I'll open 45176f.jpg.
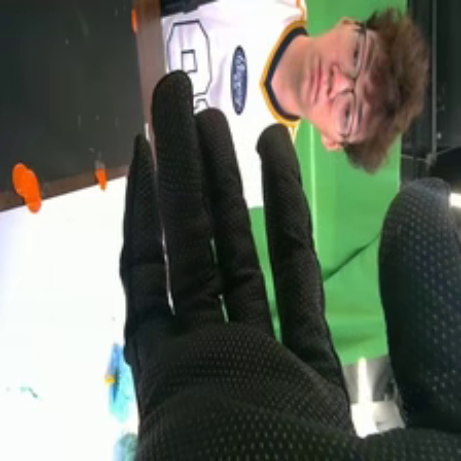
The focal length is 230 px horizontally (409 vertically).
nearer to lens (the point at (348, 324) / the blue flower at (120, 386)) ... the blue flower at (120, 386)
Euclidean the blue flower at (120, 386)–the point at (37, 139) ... 159 mm
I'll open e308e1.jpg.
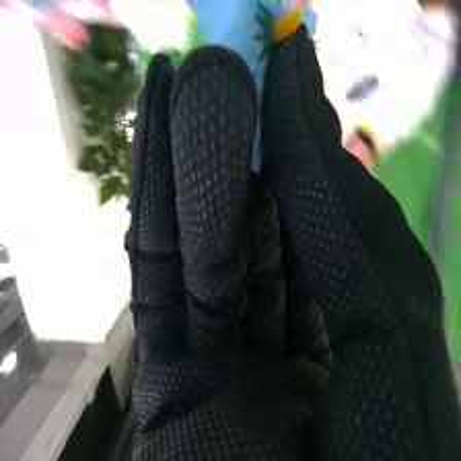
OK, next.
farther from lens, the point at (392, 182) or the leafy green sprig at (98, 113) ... the leafy green sprig at (98, 113)
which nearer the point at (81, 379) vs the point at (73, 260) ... the point at (73, 260)
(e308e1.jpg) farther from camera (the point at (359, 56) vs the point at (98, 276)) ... the point at (98, 276)
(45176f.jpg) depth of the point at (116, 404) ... 245 mm
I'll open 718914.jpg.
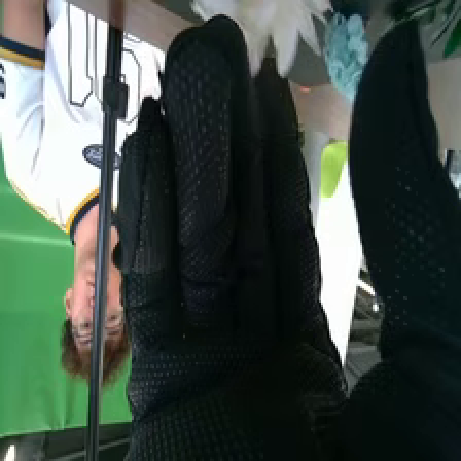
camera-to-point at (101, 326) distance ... 397 mm
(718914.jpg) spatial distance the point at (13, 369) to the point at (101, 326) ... 1152 mm
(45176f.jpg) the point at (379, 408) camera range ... 2768 mm
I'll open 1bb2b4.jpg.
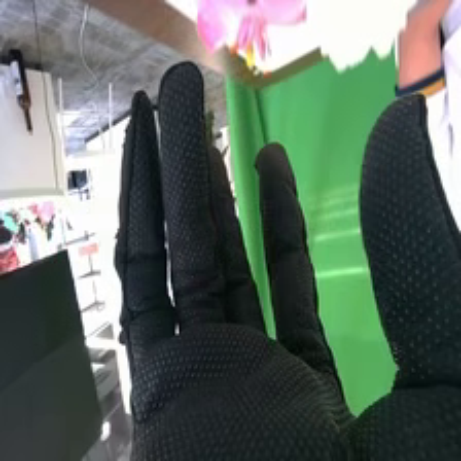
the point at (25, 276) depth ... 654 mm
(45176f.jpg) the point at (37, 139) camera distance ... 172 mm
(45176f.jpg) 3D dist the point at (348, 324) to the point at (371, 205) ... 432 mm
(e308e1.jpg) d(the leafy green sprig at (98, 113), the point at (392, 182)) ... 2146 mm
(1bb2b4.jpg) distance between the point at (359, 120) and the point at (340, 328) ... 606 mm
